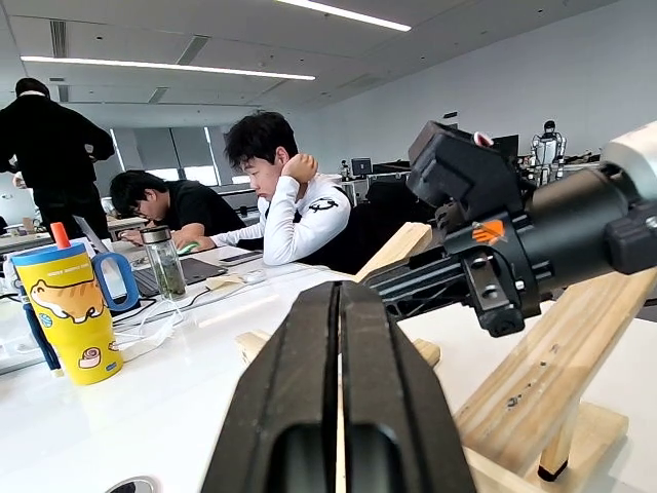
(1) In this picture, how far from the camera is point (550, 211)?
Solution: Around 0.141 metres.
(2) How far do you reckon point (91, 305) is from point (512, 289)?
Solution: Around 0.540 metres.
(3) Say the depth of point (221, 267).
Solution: Around 1.007 metres.
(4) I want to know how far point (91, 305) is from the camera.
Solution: Around 0.457 metres.
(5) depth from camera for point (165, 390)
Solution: Around 0.429 metres.
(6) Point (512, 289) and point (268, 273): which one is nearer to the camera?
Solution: Point (512, 289).
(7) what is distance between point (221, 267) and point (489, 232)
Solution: Around 0.969 metres.
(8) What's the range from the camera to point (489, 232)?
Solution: Around 0.144 metres.
